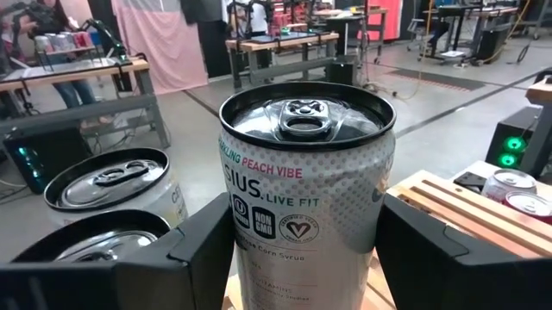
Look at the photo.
left or right to line up w/ the red can located at x=528, y=202?
a) left
b) right
Answer: b
how far away is the red can located at x=528, y=202 from the camera in this shot
a) 75.6 cm
b) 39.1 cm
c) 20.2 cm
Answer: b
